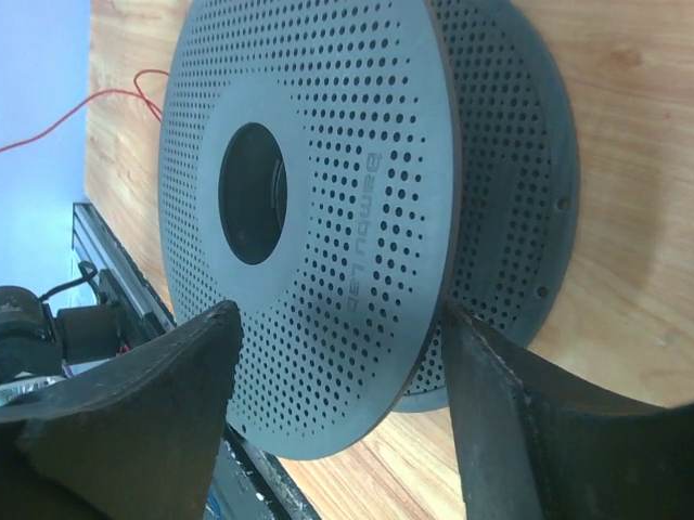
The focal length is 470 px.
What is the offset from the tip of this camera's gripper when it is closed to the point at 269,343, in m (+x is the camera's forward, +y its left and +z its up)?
(0.021, 0.025, -0.013)

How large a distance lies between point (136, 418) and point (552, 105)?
0.479 feet

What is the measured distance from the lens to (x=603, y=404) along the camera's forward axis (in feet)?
0.215

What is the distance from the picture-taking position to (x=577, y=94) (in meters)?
0.147

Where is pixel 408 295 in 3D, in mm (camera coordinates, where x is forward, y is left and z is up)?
(117, -15, -9)

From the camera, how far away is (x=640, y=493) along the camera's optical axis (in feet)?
0.155

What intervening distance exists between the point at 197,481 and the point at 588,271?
12.8cm

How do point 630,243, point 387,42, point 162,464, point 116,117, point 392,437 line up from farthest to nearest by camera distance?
point 116,117
point 392,437
point 630,243
point 387,42
point 162,464

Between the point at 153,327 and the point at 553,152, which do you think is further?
the point at 153,327

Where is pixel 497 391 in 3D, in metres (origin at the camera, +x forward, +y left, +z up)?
(0.084, -0.027, -0.024)

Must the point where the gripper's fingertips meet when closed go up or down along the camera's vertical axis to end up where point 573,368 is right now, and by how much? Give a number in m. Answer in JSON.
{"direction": "down", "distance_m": 0.019}

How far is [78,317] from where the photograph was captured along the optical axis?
0.494 meters

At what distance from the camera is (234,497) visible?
0.351m

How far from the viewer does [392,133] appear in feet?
0.387

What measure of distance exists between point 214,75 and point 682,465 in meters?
0.199

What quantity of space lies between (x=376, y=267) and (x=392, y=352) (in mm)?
23

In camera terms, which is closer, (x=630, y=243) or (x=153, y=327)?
(x=630, y=243)

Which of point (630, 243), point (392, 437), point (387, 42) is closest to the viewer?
point (387, 42)

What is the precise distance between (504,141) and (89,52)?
65.6 cm

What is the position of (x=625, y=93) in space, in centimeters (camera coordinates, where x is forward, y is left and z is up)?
(13.6, -8.3, 5.0)

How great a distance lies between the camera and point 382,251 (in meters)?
0.123

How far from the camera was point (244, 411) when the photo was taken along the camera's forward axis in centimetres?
19.0

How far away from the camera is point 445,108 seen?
105 millimetres

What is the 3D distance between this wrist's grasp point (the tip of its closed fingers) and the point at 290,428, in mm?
48

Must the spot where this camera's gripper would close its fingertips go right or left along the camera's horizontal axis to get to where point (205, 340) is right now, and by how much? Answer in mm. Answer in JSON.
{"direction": "left", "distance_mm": 31}

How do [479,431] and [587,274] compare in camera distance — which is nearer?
[479,431]

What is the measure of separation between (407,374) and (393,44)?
84mm
